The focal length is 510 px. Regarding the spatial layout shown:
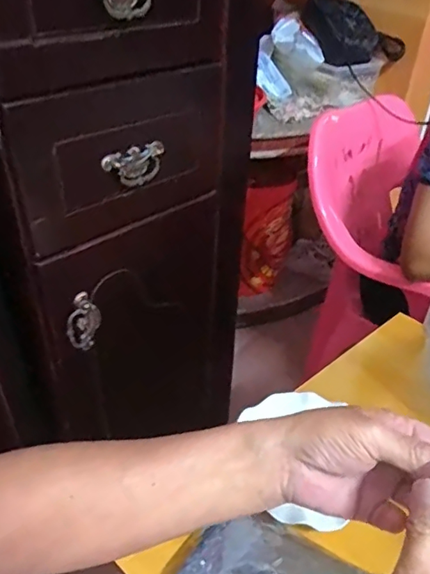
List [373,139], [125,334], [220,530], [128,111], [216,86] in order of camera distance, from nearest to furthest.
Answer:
[220,530] < [128,111] < [216,86] < [125,334] < [373,139]

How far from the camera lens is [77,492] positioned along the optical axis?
328 millimetres

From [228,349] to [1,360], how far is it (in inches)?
17.17

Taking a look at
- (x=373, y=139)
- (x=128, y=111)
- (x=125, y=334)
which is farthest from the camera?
(x=373, y=139)

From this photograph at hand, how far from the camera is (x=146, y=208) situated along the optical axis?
2.271 feet

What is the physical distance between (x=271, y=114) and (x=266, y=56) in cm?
18.3

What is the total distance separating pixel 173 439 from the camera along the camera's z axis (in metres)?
0.35

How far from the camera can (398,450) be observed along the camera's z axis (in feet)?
1.01

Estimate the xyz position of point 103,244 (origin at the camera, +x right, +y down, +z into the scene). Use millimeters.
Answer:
(-138, -50, 663)

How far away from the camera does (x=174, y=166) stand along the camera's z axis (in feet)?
2.30

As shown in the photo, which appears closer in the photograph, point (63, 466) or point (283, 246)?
point (63, 466)

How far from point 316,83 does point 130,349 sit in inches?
38.07

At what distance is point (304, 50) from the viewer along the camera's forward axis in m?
1.40

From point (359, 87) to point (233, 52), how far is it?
81.9 centimetres

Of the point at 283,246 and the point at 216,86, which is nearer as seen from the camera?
the point at 216,86

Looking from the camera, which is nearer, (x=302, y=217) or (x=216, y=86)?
(x=216, y=86)

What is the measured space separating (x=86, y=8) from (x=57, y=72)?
0.211ft

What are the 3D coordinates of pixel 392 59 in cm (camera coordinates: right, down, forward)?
(48.4, -61.0, 144.9)

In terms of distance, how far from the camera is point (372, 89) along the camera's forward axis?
145.9 cm

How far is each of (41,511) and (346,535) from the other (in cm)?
31.4

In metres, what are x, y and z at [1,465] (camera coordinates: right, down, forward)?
(-0.142, 0.119, 0.341)

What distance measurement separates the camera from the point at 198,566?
18.26 inches

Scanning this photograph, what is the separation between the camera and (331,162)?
113.0 cm
